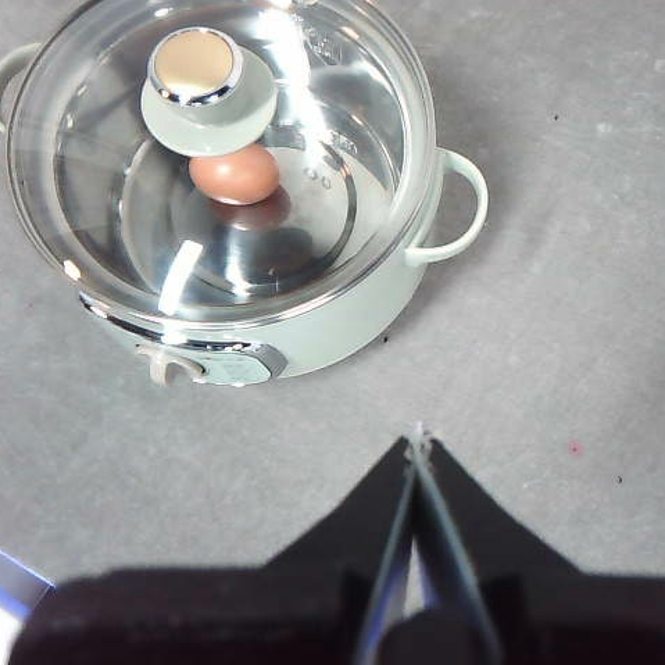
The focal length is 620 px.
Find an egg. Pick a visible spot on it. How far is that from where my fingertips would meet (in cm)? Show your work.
Where the fingertips would meet: at (422, 450), depth ≈ 13.4 cm
Egg: at (235, 177), depth ≈ 39.9 cm
Ahead = object depth − fingertip depth = 39.9 − 13.4 = 26.5 cm
Right of the fingertips ≈ -12.0 cm
Down from the fingertips ≈ -12.3 cm
Straight-line distance = √(ahead² + right² + down²) = √(26.5² + (-12.0)² + (-12.3)²) = 31.6 cm
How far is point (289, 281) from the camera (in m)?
0.451
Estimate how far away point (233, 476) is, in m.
0.435
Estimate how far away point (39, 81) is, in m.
0.352
